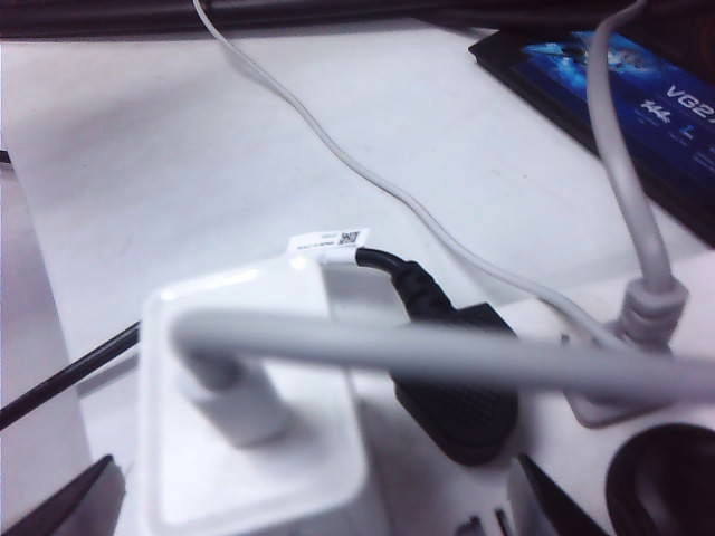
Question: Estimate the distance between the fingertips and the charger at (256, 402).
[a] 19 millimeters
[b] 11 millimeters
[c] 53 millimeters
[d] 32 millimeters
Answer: [d] 32 millimeters

